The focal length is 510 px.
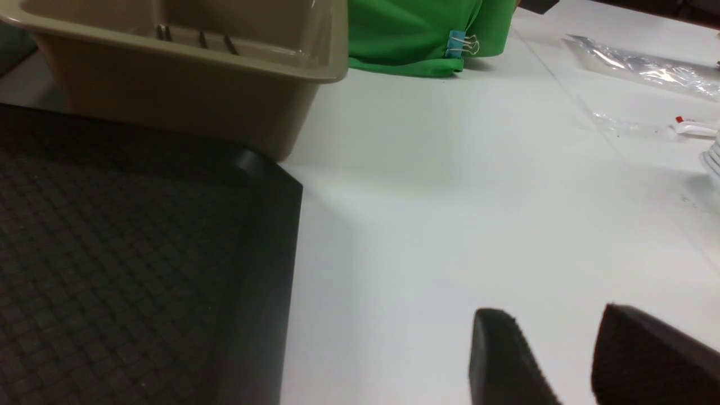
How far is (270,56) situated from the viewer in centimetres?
57.9

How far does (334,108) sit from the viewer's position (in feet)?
1.704

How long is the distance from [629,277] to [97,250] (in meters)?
0.367

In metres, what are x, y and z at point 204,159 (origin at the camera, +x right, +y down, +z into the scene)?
(-0.125, -0.039, 0.384)

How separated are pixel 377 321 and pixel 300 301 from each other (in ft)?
0.157

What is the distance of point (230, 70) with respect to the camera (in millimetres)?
346

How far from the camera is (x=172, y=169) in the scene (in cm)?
37.1

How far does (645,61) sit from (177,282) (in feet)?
2.908

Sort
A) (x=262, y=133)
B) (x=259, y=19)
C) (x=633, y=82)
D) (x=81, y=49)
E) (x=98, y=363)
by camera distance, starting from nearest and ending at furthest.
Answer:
(x=98, y=363)
(x=81, y=49)
(x=262, y=133)
(x=259, y=19)
(x=633, y=82)

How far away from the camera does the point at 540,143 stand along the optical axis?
1.795 ft

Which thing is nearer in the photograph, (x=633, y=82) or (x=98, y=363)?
(x=98, y=363)

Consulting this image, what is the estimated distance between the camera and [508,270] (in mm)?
367

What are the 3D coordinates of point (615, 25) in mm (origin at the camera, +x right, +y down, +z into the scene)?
(524, -401, 1099)

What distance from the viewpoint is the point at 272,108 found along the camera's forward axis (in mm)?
375

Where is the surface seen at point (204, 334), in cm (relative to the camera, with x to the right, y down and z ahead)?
(-8.6, 6.4, 26.6)

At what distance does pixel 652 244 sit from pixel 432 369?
0.840ft

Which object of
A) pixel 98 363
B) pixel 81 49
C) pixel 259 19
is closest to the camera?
pixel 98 363

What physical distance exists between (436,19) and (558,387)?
1.509 ft

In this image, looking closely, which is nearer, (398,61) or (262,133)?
(262,133)

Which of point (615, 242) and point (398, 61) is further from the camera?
point (398, 61)

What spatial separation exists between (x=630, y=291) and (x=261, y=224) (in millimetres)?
268

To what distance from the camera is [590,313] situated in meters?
0.346

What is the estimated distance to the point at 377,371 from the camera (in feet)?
0.902
